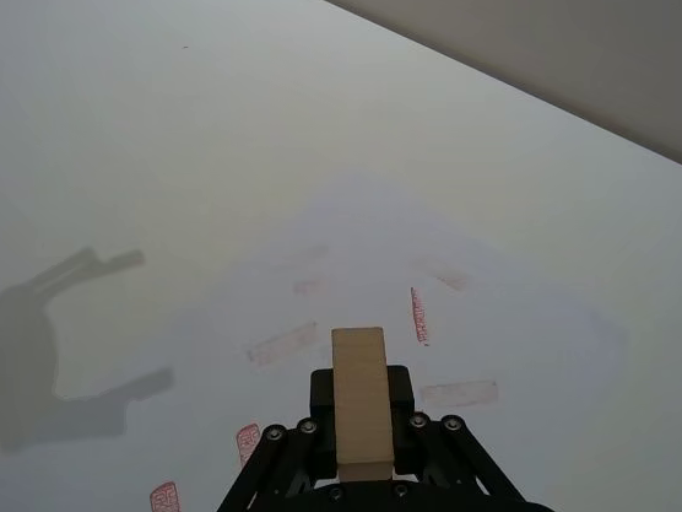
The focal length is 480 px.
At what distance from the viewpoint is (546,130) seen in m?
0.37

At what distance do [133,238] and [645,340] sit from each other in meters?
0.32

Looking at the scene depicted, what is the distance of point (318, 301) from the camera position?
28.9cm

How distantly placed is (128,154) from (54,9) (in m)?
0.22

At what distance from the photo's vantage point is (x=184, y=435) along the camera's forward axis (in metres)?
0.24

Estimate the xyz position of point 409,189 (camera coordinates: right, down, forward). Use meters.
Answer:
(0.047, -0.046, 0.337)

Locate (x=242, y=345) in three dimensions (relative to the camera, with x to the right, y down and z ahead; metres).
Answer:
(-0.055, 0.050, 0.272)

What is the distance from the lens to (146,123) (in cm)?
37.1

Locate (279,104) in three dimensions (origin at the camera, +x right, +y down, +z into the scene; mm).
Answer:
(-49, -119, 382)

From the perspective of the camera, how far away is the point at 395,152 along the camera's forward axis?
1.166ft

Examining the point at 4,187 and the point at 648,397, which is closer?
the point at 648,397

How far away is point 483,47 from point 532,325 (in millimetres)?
240

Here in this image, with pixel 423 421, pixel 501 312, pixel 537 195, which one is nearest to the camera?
pixel 423 421

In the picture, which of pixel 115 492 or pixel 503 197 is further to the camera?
pixel 503 197

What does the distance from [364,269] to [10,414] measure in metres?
0.21

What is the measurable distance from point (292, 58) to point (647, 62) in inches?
10.53

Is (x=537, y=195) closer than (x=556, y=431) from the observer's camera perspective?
No

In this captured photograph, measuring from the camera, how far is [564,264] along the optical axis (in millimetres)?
303

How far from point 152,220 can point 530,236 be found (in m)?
0.25

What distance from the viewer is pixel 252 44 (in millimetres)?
425

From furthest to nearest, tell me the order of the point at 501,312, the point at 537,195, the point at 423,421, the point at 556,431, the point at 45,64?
the point at 45,64, the point at 537,195, the point at 501,312, the point at 556,431, the point at 423,421

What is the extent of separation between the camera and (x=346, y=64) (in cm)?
41.0

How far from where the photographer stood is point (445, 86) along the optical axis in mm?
395
